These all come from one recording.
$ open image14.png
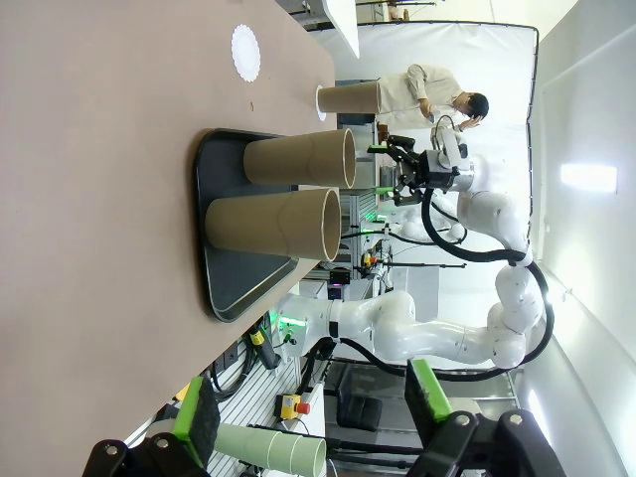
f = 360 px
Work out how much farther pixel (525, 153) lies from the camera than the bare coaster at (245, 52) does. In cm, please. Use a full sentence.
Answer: The front-to-back separation from the bare coaster at (245, 52) back to pixel (525, 153) is 243.3 centimetres.
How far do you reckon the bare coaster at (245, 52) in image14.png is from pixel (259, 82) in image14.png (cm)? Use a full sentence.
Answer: The estimated distance from pixel (259, 82) in image14.png to the bare coaster at (245, 52) in image14.png is 7.4 centimetres.
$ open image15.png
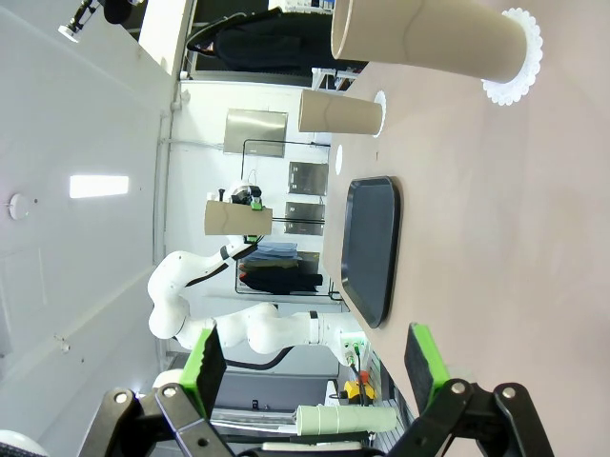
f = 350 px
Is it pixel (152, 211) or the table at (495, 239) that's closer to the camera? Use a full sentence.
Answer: In this photo, of pixel (152, 211) and the table at (495, 239), the one closer to the camera is the table at (495, 239).
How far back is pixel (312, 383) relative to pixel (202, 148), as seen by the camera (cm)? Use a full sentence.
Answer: From the camera, pixel (312, 383) is more distant than pixel (202, 148) by 74.1 centimetres.
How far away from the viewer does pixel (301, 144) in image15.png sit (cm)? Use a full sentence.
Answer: Relative to the camera, pixel (301, 144) in image15.png sits at a depth of 427.8 centimetres.
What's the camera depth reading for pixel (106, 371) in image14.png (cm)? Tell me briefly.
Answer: The depth of pixel (106, 371) in image14.png is 28.4 centimetres.
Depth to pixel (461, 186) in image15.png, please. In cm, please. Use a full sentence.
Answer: Pixel (461, 186) in image15.png lies at roughly 34.5 centimetres from the camera.
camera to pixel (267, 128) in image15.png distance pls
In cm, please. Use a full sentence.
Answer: The range from the camera to pixel (267, 128) in image15.png is 421.8 centimetres.
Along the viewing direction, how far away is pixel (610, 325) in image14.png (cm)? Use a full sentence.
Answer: From where the picture was taken, pixel (610, 325) in image14.png is about 195.8 centimetres away.
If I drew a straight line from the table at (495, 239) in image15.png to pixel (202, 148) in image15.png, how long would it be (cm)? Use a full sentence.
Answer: The distance of the table at (495, 239) in image15.png from pixel (202, 148) in image15.png is about 433.0 centimetres.
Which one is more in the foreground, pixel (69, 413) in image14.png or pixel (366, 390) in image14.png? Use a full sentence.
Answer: Between pixel (69, 413) in image14.png and pixel (366, 390) in image14.png, the one closer to the camera is pixel (69, 413) in image14.png.
